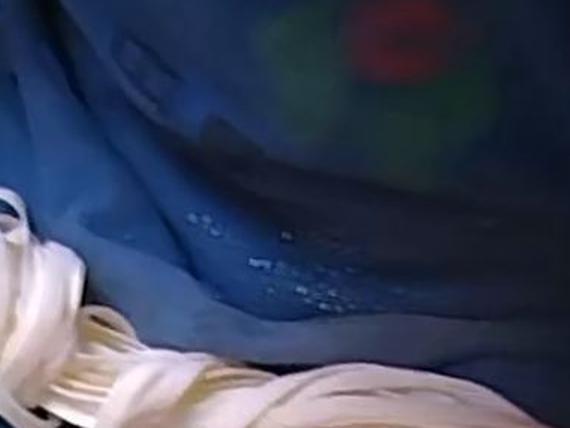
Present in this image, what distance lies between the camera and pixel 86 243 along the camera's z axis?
0.367m

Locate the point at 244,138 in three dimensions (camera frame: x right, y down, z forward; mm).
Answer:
(-12, -22, 331)

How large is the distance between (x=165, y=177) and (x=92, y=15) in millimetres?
62

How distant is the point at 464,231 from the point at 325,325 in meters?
0.052

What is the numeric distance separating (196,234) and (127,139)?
40mm

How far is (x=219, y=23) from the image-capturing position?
29.9 centimetres

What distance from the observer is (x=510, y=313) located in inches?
14.24

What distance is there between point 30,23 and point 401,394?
18.3 cm

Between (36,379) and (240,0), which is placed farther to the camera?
(36,379)

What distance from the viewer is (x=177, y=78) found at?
32.9 cm

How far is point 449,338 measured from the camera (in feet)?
1.180

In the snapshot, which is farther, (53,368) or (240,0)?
(53,368)

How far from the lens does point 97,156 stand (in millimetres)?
379

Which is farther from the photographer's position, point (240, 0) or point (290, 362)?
point (290, 362)

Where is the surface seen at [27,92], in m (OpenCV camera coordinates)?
(-0.090, -0.043, 0.391)

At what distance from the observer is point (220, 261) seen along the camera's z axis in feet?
1.249

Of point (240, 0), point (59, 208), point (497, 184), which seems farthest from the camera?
point (59, 208)

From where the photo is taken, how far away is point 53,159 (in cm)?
38.2

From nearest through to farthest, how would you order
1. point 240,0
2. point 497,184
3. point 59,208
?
1. point 240,0
2. point 497,184
3. point 59,208

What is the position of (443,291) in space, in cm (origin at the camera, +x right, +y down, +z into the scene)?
(4.9, 2.4, 36.0)

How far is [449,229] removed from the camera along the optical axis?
349 mm

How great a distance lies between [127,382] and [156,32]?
107 mm

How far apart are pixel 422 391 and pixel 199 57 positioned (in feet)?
0.397
